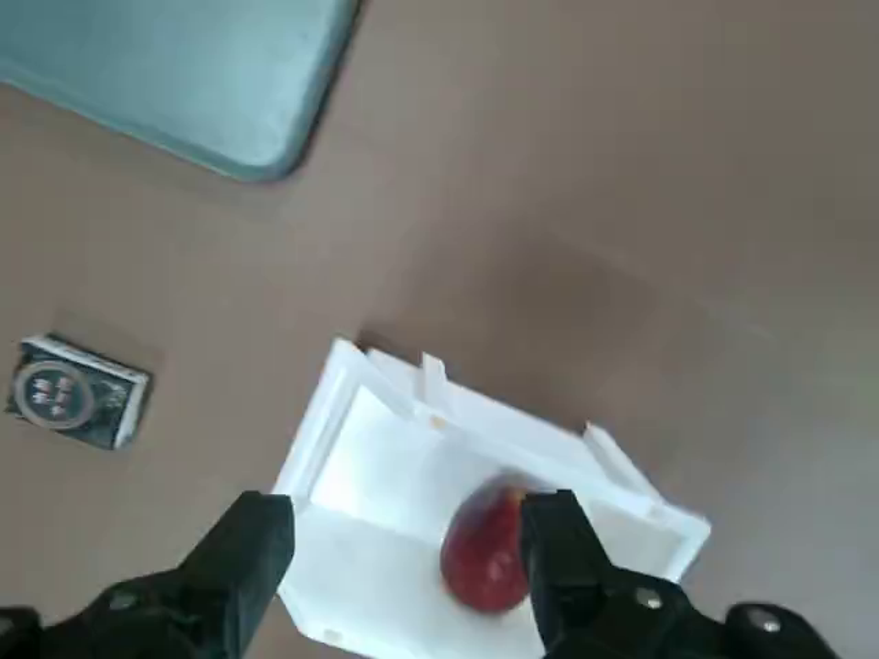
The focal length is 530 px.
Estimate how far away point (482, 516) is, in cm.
35.5
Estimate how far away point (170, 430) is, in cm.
37.9
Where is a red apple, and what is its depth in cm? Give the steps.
Pixel: (481, 563)
Edge pixels: (483, 486), (485, 613)
Size in the image = sqrt((485 - 483)^2 + (613 - 486)^2) = 127 px
Physical size ≈ 8.2 cm
Distance = focal length * physical size / size in the image = 530 * 8.2 / 127 = 34.2 cm
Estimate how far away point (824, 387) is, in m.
0.404
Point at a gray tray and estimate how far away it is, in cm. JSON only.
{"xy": [214, 81], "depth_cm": 32.6}
